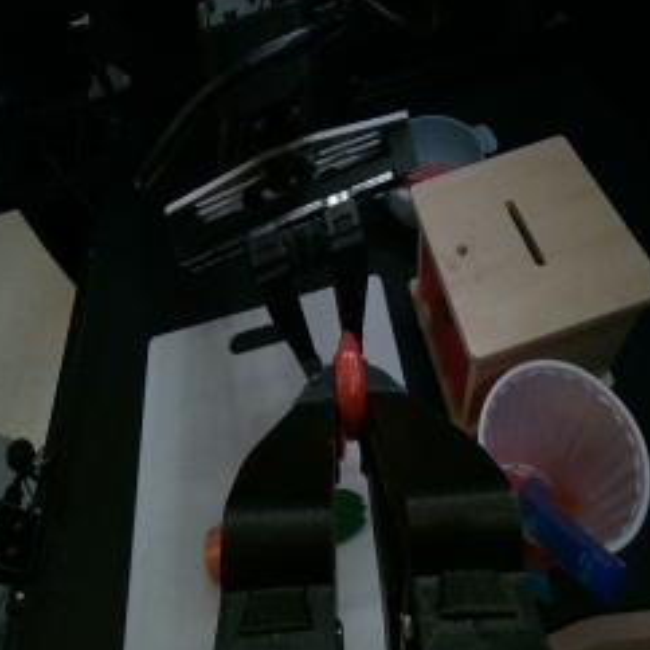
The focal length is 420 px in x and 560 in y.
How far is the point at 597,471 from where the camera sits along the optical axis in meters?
0.302

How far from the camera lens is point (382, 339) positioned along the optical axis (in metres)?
0.466

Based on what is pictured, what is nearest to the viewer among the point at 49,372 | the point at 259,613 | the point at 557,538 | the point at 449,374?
the point at 259,613

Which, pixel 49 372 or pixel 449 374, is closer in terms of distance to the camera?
pixel 449 374

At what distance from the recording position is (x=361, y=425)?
112 millimetres

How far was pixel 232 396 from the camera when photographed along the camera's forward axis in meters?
0.458

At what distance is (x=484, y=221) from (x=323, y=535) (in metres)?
0.344

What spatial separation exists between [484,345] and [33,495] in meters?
0.452

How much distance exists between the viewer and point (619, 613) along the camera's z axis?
0.308 metres

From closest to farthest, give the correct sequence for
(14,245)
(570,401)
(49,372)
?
(570,401), (49,372), (14,245)

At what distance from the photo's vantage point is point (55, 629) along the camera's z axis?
36.7cm

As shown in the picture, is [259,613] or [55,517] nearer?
[259,613]

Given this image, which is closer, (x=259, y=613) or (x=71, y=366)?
(x=259, y=613)

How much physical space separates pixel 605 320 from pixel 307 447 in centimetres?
31.0

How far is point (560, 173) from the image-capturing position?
38.5 centimetres

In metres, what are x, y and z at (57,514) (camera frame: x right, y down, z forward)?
(-0.268, 0.143, 0.419)

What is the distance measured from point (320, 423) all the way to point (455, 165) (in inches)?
20.67

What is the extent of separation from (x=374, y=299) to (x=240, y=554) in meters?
0.431

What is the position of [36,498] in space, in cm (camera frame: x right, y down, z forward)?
(-29.6, 13.3, 42.8)

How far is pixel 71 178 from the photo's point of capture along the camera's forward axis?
0.667 m

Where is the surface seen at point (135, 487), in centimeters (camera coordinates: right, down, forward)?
(-19.0, 12.3, 42.2)

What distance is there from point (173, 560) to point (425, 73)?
0.632 metres

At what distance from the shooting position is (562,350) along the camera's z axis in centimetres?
32.8
